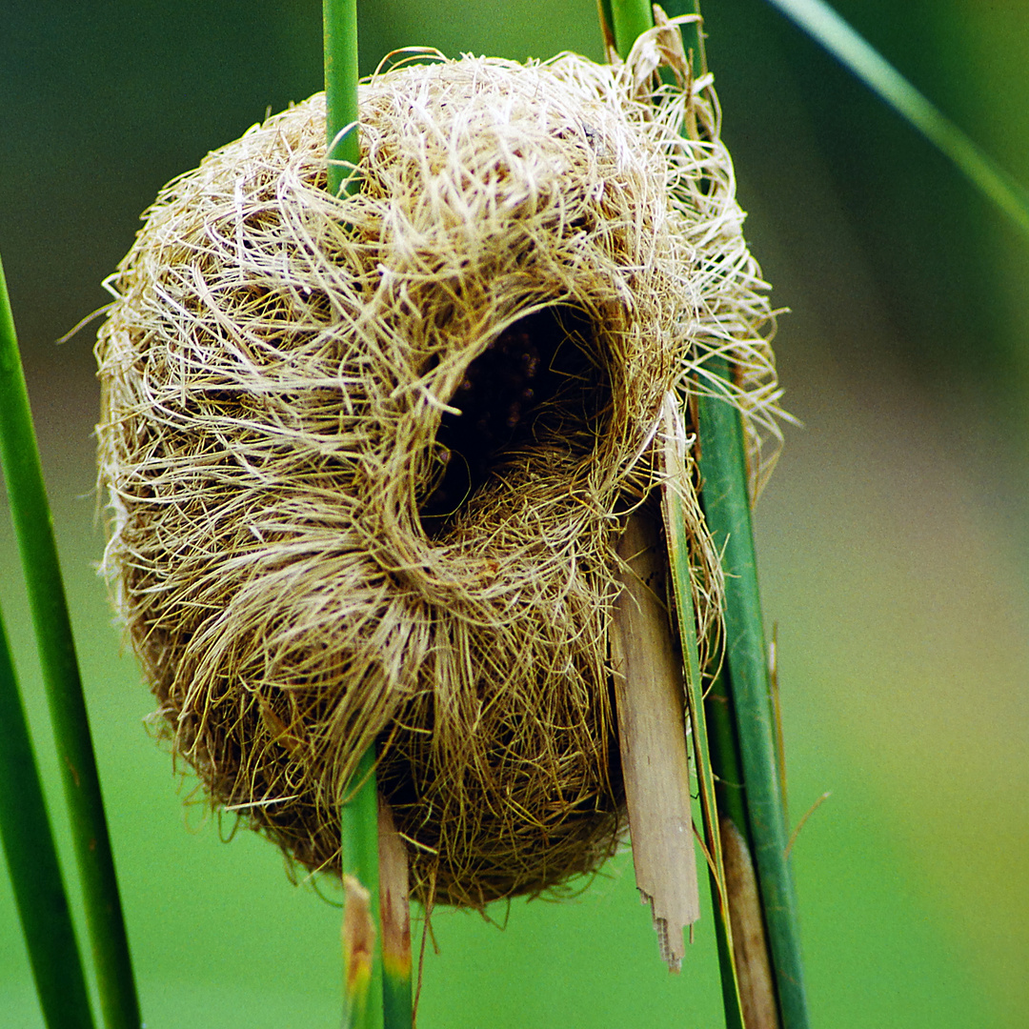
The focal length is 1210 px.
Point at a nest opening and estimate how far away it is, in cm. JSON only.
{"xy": [515, 406], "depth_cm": 22.8}
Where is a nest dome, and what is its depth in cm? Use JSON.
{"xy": [413, 450], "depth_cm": 19.7}
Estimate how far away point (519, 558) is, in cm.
21.1
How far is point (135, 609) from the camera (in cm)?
22.8
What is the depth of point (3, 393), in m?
0.216
